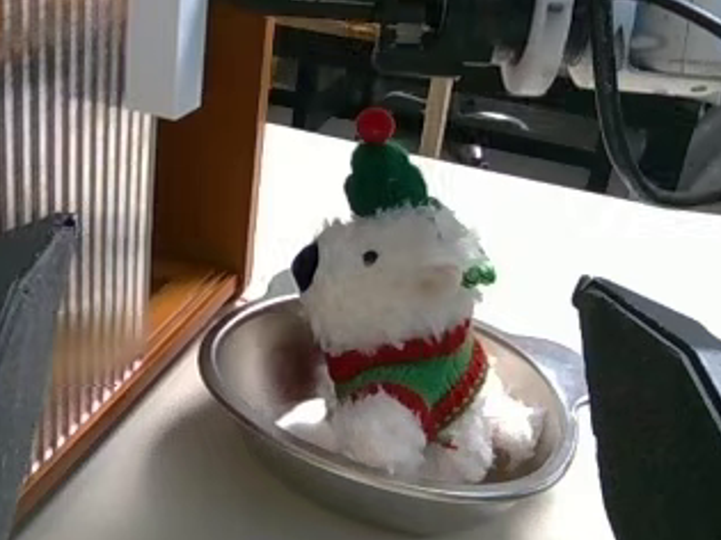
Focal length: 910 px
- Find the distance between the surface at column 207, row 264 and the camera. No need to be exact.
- 46 centimeters.
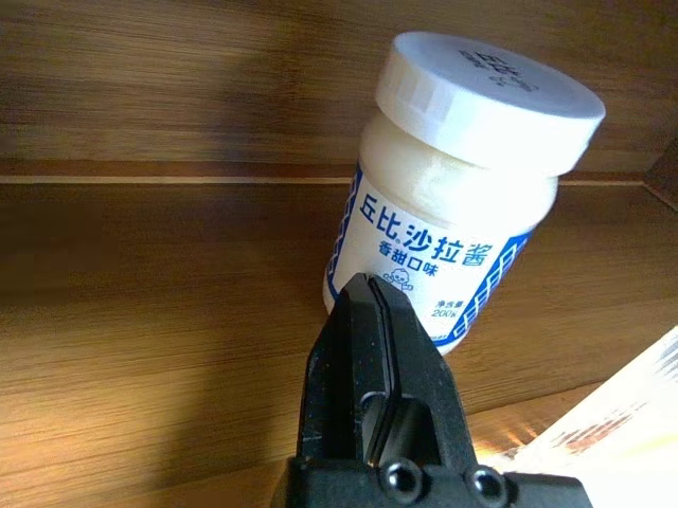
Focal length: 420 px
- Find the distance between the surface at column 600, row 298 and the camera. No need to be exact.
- 23 centimeters.
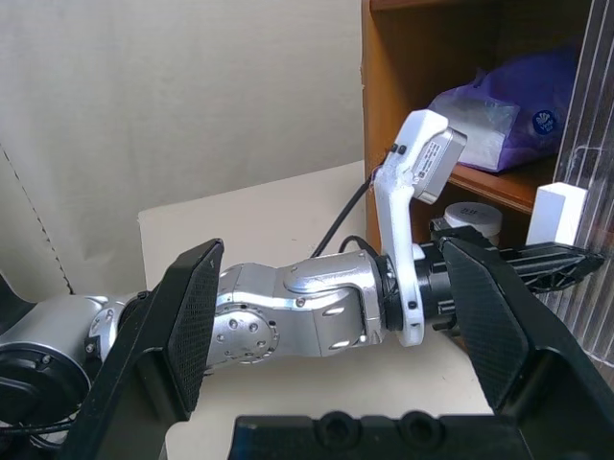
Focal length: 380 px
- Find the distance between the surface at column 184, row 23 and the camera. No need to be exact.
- 79 centimeters.
